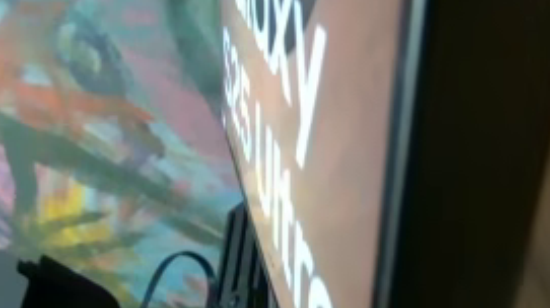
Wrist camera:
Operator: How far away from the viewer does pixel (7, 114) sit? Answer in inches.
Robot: 40.6 inches
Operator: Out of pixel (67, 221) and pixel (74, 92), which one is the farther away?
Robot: Pixel (67, 221)
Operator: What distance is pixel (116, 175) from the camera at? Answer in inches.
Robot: 43.3 inches
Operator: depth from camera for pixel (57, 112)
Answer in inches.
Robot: 39.9 inches
